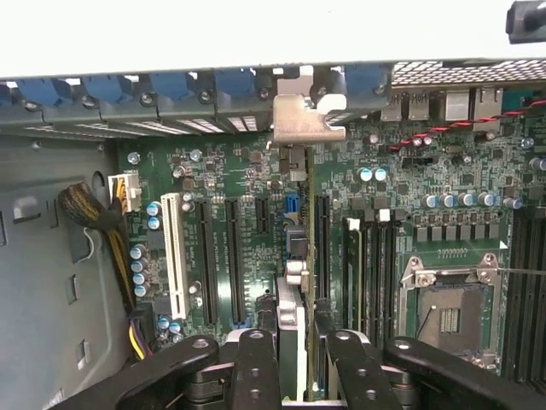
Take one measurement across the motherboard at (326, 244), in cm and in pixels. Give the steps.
Physical size ≈ 27.3 cm
Opposite edges: (131, 246), (511, 244)
Apparent size = √((511 - 131)² + (246 - 244)²) = 380 px
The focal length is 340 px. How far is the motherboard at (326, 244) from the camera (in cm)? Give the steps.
Distance = focal length · physical size / apparent size = 340 · 27.3 / 380 = 24.4 cm
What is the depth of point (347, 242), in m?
0.229
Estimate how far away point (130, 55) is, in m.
0.076
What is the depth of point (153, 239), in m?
0.229
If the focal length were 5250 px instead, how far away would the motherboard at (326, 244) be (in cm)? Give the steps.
Distance = focal length · physical size / apparent size = 5250 · 27.3 / 380 = 377.2 cm
